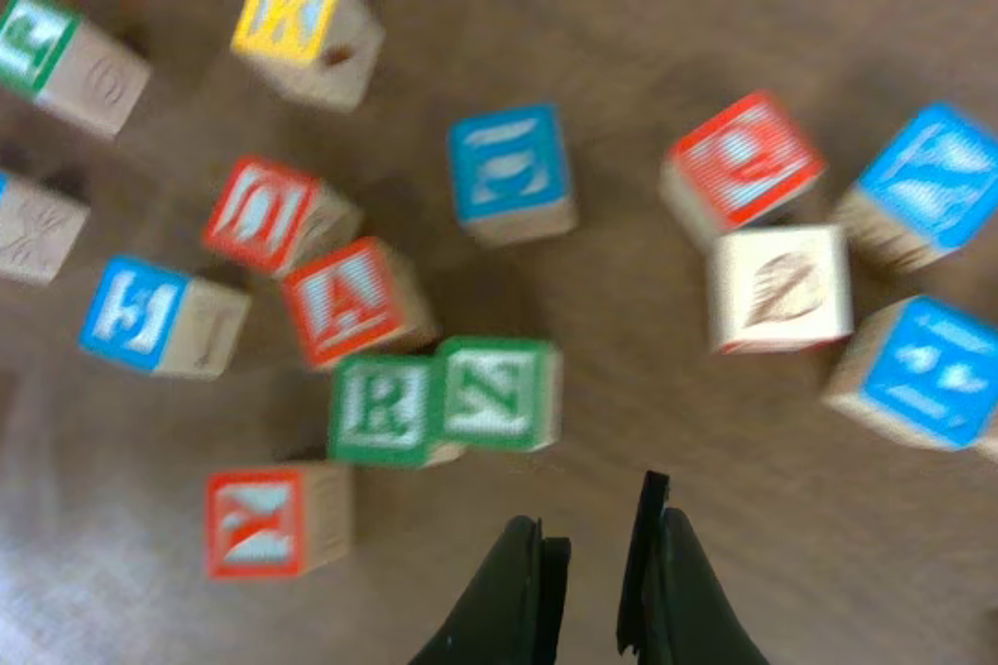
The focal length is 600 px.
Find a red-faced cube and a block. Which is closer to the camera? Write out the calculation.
Red-faced cube: pixel (352, 294), depth ~ 17.5 cm
Block: pixel (930, 362), depth ~ 15.1 cm
Comparison: 15.1 < 17.5
Closer: block
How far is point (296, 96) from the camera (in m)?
0.22
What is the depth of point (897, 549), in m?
0.17
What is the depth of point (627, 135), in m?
0.20
